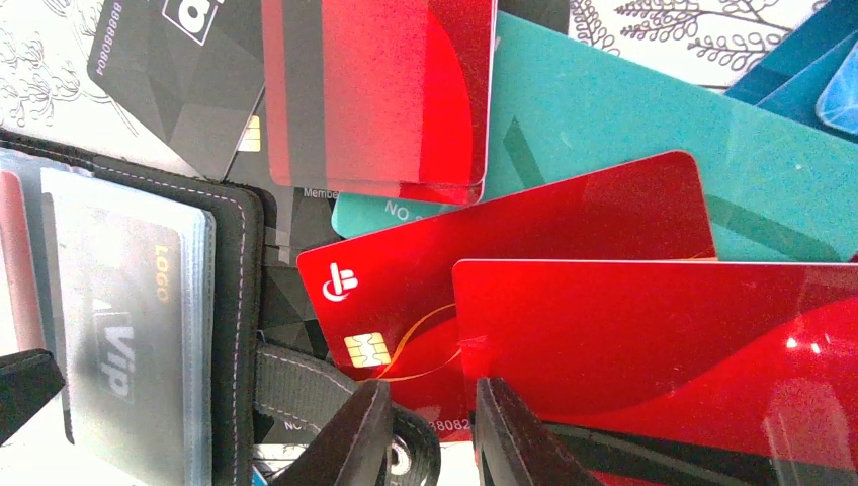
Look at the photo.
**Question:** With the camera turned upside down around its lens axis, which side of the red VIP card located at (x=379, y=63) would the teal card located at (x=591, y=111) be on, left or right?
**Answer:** left

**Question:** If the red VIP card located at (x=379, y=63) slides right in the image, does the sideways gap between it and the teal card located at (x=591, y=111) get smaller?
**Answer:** yes

